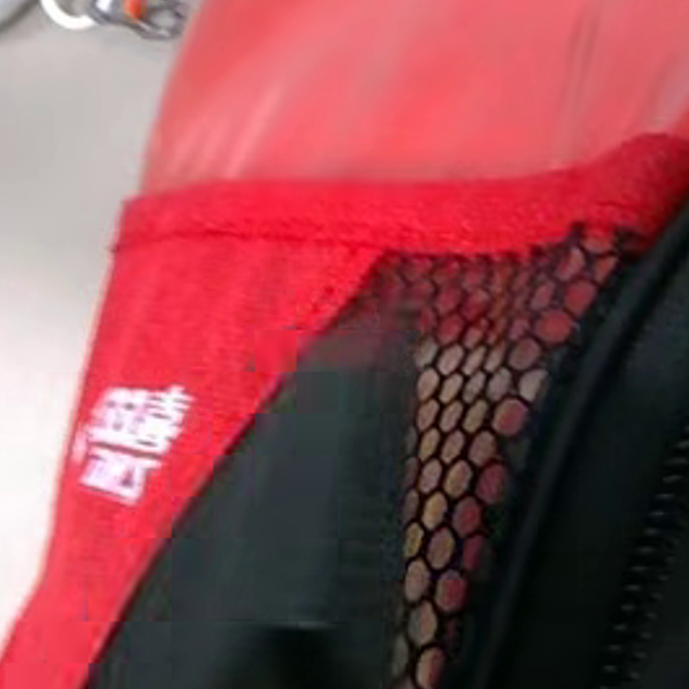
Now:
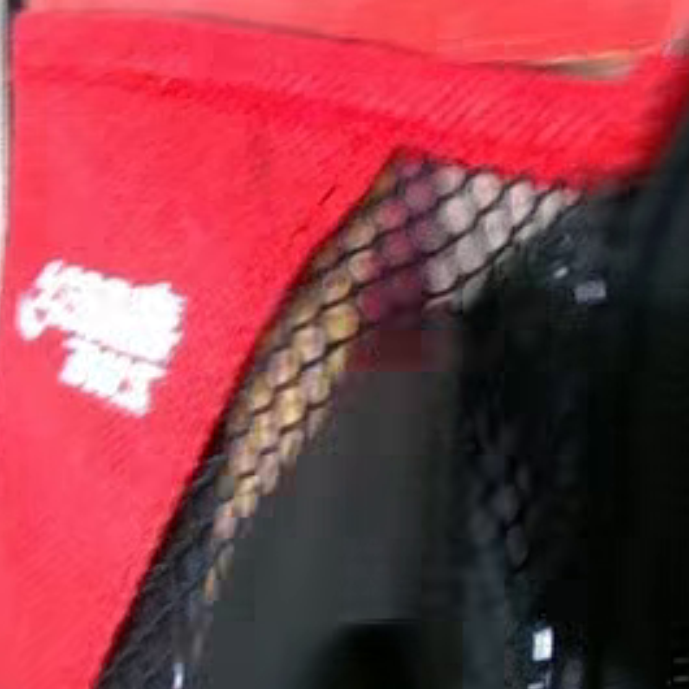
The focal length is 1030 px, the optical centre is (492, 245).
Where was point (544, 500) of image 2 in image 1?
moved
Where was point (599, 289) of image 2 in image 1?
moved
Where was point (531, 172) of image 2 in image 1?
moved
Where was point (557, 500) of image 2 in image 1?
moved
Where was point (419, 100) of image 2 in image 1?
moved
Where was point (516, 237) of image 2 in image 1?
moved
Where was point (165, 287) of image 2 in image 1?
moved
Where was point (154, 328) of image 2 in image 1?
moved
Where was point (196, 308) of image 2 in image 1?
moved
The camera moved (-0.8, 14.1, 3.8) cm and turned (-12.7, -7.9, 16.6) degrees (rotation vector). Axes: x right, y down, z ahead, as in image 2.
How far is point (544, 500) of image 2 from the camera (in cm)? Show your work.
Match in image 1: it moved, so can't triangulate
Depth by eye: about 8.6 cm
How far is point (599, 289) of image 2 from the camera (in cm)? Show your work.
Match in image 1: it moved, so can't triangulate
Depth by eye: about 8.2 cm
